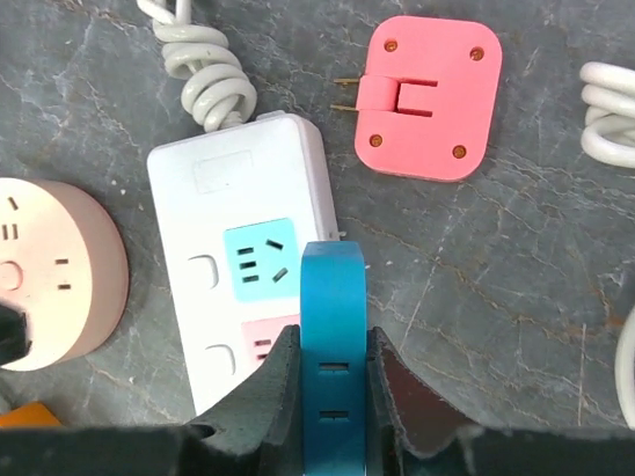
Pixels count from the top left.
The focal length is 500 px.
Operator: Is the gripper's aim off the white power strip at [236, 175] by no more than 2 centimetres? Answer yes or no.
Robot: no
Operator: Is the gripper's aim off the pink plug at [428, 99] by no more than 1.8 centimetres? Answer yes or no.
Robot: no
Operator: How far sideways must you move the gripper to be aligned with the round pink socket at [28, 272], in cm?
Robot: 15.8 centimetres to the left
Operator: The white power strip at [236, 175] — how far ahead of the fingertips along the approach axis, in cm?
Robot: 9.3 centimetres
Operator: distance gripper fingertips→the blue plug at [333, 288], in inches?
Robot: 1.2 inches
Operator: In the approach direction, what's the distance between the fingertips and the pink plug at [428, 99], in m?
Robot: 0.110 metres
